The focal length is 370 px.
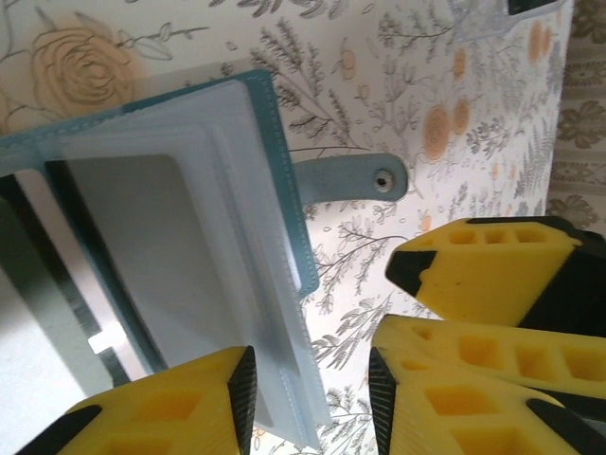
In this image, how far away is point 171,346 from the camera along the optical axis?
11.9 cm

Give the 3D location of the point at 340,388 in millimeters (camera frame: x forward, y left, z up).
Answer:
(236, -22, -103)

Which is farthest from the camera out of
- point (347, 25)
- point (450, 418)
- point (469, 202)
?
point (469, 202)

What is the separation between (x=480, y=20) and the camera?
277 mm

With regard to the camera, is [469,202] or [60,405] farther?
[469,202]

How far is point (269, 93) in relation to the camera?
147mm

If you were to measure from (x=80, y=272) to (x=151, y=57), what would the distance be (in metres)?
0.071

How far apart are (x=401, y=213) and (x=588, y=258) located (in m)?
0.131

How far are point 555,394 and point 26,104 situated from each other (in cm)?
14.9

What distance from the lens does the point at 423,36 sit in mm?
227

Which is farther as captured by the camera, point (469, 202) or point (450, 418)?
point (469, 202)

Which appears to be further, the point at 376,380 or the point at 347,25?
the point at 347,25

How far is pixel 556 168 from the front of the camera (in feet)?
1.889

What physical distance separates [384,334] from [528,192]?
0.447 m

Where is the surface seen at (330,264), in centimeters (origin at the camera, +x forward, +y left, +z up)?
(20.4, -1.4, -2.0)

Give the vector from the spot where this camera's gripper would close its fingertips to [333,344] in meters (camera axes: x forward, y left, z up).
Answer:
(0.127, -0.015, -0.035)

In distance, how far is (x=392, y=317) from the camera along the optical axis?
0.363 ft

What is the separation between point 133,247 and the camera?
4.04 inches

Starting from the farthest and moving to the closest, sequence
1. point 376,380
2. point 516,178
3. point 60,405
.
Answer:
point 516,178
point 60,405
point 376,380

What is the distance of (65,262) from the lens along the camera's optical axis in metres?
0.103

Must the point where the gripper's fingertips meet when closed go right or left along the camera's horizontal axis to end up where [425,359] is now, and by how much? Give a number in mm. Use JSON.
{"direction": "right", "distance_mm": 24}

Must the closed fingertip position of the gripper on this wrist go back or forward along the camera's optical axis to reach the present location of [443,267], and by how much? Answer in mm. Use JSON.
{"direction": "forward", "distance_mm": 48}

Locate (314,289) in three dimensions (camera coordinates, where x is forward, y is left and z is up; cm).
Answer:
(19.5, -0.5, -3.2)

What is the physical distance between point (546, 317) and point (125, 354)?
0.152 m

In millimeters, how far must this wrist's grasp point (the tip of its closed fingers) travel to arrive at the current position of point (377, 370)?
17

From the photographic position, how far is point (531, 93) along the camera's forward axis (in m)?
0.398

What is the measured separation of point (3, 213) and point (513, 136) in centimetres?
42.3
